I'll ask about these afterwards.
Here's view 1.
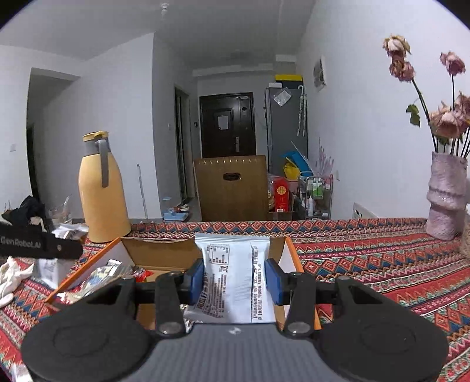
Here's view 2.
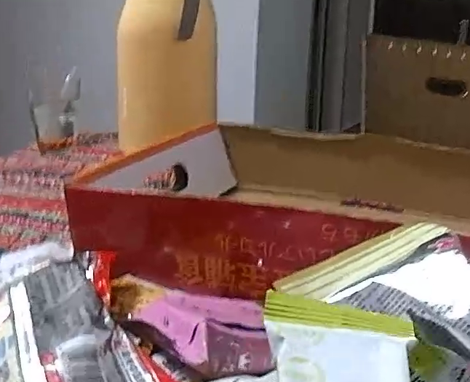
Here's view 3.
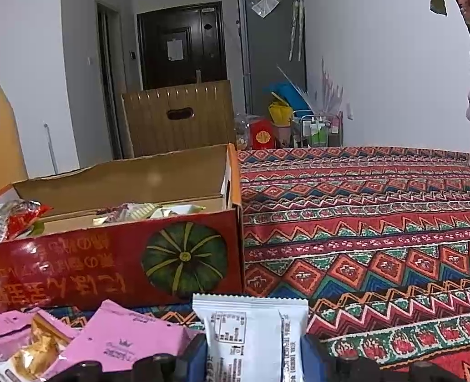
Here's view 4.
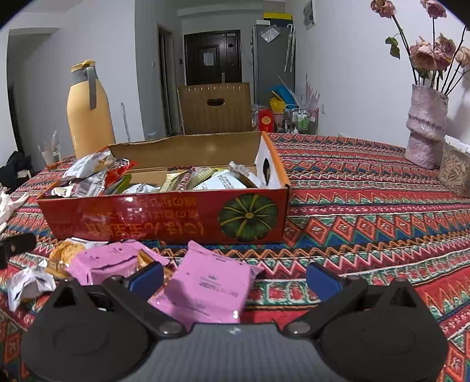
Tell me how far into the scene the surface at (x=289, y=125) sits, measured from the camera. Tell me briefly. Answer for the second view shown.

Roughly 3.51 m from the viewpoint.

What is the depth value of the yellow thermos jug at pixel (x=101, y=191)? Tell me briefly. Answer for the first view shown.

About 0.51 m from the camera.

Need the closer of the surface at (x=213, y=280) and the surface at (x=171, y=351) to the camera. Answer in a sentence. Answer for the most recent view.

The surface at (x=171, y=351) is in front.

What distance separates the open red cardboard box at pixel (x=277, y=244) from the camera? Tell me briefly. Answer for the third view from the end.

Roughly 0.29 m from the viewpoint.

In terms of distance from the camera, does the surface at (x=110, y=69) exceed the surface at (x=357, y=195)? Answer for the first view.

yes

